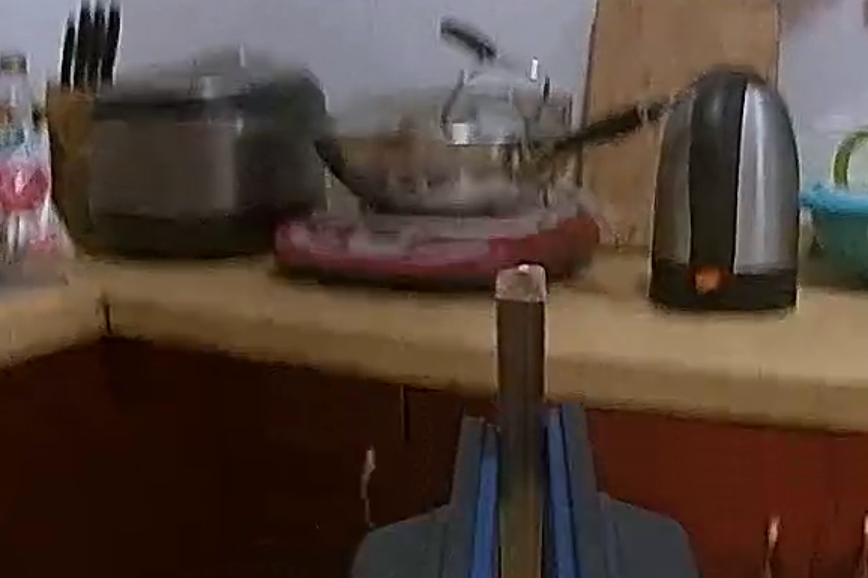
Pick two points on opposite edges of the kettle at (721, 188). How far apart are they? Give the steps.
Real size ≈ 13.7 cm
Edge pixels: (655, 187), (798, 191)
Apparent size = sqrt((798 - 655)^2 + (191 - 187)^2) = 143 px
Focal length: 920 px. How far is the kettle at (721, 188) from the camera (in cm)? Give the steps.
Depth = focal length * real size / apparent size = 920 * 13.7 / 143 = 88.1 cm
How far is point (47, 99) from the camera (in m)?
1.170
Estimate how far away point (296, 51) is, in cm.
143.0
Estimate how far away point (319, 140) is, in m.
1.017
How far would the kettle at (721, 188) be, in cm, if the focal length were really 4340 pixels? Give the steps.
Depth = focal length * real size / apparent size = 4340 * 13.7 / 143 = 415.8 cm
